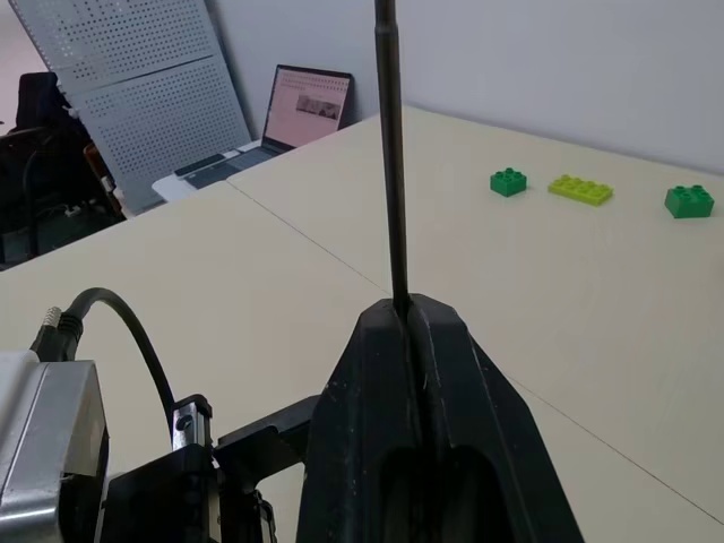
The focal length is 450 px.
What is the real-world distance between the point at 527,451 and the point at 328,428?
0.03 m

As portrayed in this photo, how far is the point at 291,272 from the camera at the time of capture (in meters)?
0.50

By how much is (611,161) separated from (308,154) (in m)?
0.47

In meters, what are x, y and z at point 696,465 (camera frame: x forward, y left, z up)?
(0.265, -0.199, -0.114)

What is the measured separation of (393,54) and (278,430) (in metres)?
0.12

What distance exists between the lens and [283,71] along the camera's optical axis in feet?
3.93

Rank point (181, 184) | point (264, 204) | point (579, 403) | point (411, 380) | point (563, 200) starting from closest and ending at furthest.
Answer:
point (411, 380)
point (579, 403)
point (563, 200)
point (264, 204)
point (181, 184)

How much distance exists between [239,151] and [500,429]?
1.34m

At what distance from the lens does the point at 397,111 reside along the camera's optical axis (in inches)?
2.88

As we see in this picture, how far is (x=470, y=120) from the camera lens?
2.541 feet

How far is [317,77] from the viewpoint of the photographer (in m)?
1.08

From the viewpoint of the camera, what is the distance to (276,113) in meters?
1.23

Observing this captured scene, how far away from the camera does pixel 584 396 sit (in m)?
0.32

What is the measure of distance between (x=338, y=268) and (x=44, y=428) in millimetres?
407

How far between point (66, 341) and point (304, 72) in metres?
1.13

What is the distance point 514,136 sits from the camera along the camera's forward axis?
2.256 feet

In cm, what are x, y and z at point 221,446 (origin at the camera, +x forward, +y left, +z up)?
(15.3, 4.8, -5.9)

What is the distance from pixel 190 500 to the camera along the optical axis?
4.91 inches

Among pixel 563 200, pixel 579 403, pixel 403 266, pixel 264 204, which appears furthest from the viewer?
pixel 264 204

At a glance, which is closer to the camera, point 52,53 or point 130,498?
point 130,498

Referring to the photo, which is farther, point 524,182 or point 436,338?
point 524,182

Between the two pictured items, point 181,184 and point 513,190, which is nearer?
point 513,190

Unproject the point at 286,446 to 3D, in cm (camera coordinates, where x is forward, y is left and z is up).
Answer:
(15.5, 2.6, -6.0)
